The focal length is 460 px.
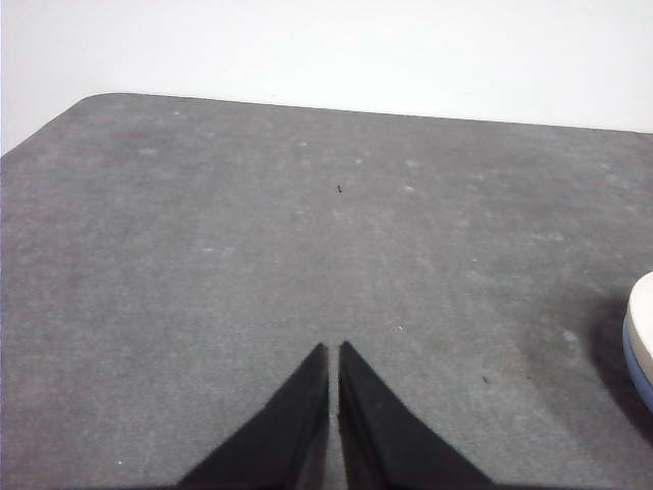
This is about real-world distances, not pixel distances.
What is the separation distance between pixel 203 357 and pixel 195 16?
0.521 m

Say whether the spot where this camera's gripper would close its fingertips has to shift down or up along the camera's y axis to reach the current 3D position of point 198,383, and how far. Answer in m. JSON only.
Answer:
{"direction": "down", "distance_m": 0.046}

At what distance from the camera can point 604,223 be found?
470 millimetres

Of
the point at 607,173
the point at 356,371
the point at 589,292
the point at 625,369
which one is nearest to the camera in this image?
the point at 356,371

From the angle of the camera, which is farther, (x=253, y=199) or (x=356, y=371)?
(x=253, y=199)

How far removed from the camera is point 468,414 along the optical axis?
25.5 cm

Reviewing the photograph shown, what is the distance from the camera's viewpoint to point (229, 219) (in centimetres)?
40.6

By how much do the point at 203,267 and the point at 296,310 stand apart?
0.083 metres

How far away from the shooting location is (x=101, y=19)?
2.025 ft

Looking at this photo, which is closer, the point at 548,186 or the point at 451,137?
the point at 548,186

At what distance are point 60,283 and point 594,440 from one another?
0.340 metres

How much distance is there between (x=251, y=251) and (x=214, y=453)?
0.298m

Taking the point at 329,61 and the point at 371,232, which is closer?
the point at 371,232

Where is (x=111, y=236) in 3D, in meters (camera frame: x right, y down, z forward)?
(-0.176, -0.007, 0.368)

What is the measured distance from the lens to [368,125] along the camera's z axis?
2.165 feet

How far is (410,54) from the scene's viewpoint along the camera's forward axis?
2.154 feet

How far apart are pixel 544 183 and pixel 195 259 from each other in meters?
0.408

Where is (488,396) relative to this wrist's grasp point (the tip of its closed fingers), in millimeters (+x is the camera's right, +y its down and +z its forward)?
(88, 57, 145)

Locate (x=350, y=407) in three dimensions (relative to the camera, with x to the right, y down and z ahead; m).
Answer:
(0.003, 0.033, 0.096)

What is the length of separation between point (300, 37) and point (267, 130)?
0.146 meters

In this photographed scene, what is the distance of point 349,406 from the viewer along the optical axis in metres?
0.097

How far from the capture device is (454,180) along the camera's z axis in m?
0.527

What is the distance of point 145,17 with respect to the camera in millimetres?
619

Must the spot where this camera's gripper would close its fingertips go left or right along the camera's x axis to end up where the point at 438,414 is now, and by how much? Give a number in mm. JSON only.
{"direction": "right", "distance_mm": 56}

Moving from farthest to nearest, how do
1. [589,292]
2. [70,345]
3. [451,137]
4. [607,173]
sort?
[451,137] > [607,173] > [589,292] > [70,345]

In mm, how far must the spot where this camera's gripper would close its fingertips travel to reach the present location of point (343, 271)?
235

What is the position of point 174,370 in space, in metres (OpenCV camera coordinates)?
(-0.090, 0.070, 0.262)
